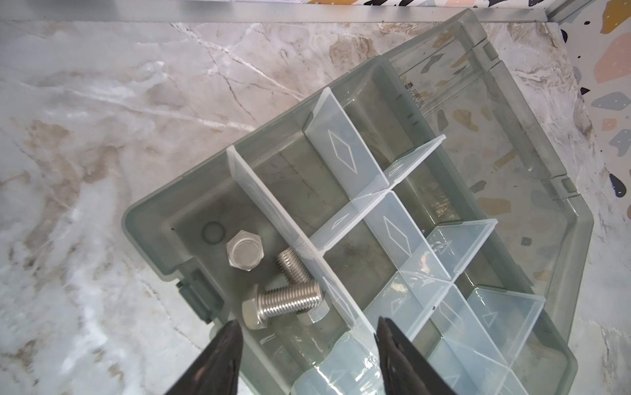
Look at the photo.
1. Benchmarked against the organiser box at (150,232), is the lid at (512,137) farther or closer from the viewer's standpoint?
farther
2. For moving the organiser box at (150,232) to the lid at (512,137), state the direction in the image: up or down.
up
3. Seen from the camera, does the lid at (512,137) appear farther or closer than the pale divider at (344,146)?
farther
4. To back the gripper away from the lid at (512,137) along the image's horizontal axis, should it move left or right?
left
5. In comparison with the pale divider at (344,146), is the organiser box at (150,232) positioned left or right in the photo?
left
